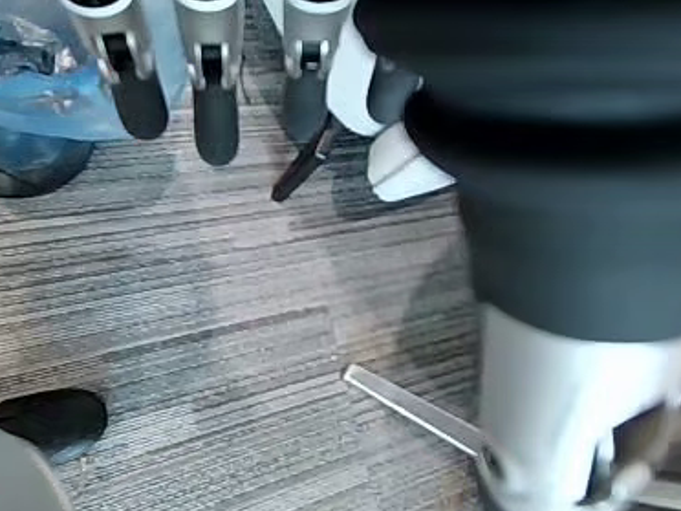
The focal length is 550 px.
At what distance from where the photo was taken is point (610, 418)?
0.302 ft

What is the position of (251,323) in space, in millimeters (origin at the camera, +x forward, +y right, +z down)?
(631, -103, 78)

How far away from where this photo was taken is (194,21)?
0.406ft

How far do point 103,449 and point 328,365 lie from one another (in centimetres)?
26.8

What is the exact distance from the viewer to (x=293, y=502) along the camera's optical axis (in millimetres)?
614

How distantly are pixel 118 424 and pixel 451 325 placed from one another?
1.455 ft

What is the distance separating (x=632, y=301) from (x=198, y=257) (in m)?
0.574

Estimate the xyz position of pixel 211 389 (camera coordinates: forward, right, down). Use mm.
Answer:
(593, -142, 146)

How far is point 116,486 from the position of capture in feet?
1.733

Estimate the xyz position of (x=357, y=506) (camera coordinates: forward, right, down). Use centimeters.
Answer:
(65.1, 1.8, 29.0)

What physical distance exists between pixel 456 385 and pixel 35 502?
0.639m

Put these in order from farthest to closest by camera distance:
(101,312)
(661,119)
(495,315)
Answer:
(101,312) → (495,315) → (661,119)

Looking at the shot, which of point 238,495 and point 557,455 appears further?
point 238,495

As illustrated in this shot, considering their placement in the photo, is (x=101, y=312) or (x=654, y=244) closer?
(x=654, y=244)

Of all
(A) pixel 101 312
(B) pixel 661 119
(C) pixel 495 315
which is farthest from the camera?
(A) pixel 101 312

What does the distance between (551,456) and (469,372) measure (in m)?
0.689

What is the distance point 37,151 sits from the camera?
1.541 ft

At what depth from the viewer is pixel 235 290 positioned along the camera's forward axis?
2.063ft

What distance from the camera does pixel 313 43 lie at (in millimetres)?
149

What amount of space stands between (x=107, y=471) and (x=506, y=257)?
1.827 ft

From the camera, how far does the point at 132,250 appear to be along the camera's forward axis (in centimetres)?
58.0

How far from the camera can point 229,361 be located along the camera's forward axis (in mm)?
610

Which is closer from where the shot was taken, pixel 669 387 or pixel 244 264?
pixel 669 387
